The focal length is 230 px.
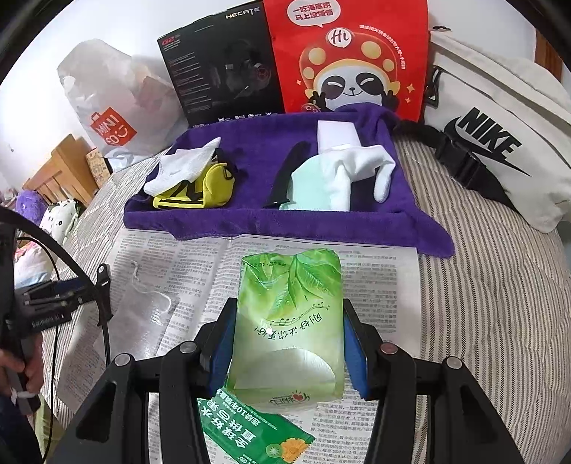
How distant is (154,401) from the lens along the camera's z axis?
0.442ft

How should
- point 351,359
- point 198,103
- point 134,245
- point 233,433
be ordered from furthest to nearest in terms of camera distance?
point 198,103 → point 134,245 → point 233,433 → point 351,359

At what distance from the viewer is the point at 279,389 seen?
0.08 m

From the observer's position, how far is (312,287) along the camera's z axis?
10.6 centimetres

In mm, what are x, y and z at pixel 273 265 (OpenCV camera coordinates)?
(-6, 17, 117)

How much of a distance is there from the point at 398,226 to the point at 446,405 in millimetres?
152

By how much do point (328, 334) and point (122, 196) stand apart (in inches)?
17.14

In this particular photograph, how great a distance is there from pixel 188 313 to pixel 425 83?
422mm

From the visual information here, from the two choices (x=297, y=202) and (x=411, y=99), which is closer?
(x=297, y=202)

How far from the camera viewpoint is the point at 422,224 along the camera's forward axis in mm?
170

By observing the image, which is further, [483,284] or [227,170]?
[227,170]

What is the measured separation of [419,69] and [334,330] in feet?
1.16

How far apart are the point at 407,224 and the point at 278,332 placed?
141mm

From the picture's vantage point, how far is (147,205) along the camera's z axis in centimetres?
26.8

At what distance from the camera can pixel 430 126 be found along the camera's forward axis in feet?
0.91

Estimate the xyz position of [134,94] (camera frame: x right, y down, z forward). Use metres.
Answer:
(-0.279, -0.260, 0.297)

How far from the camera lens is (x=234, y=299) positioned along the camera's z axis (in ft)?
0.37

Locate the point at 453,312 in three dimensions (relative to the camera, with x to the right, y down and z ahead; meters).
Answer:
(0.143, 0.066, 0.147)

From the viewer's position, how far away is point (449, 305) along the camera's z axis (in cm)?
15.2

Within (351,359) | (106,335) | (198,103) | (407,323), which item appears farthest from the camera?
(198,103)

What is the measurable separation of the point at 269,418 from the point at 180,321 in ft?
0.38

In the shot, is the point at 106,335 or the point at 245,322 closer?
the point at 245,322

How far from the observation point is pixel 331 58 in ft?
0.85
